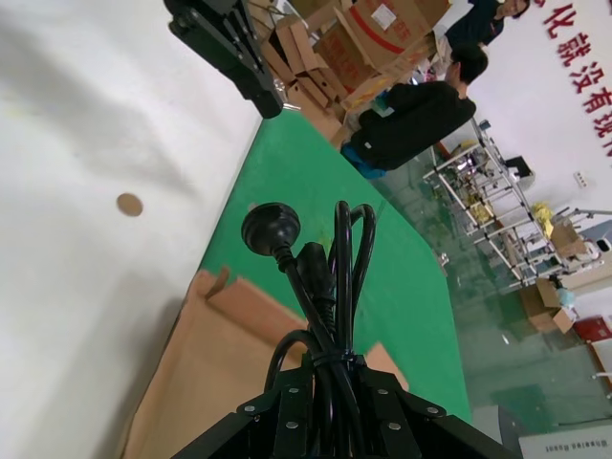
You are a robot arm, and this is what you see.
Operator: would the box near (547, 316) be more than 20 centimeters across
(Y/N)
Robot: Y
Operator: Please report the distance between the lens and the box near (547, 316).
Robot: approximately 4.558 meters
